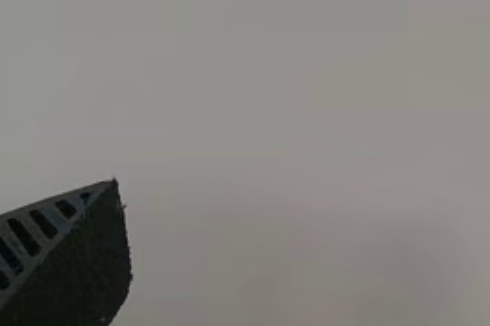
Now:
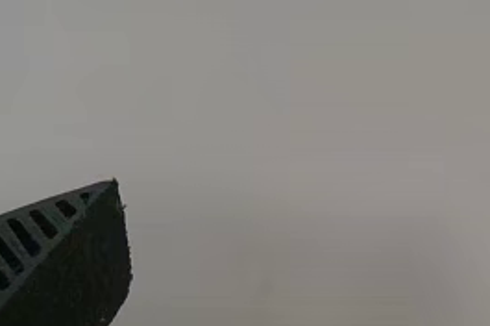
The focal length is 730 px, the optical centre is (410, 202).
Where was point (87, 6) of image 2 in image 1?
[87, 6]
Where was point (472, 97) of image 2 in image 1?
[472, 97]
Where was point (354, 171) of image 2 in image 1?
[354, 172]
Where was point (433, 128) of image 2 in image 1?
[433, 129]
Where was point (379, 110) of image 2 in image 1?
[380, 110]
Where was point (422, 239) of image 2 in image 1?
[422, 240]
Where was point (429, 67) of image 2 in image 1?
[430, 68]
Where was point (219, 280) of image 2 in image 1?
[219, 281]
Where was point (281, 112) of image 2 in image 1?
[282, 112]
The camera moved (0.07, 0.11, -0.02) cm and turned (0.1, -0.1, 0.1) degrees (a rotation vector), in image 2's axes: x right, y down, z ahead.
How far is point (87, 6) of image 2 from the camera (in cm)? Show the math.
Same point in image 1: (87, 6)
Lens distortion: small
Corrected for the turn = (87, 6) rotated by (-0.1, 0.1, -0.1) degrees = (88, 8)
Disparity in y = 8 − 6 = 2 px, too small to triangulate
Estimated depth ≈ 40.4 cm
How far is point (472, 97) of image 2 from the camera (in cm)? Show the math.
Same point in image 1: (472, 97)
Lens distortion: small
Corrected for the turn = (472, 97) rotated by (-0.1, 0.1, -0.1) degrees = (473, 98)
Disparity in x = 473 − 472 = 1 px, too small to triangulate
Estimated depth ≈ 36.5 cm
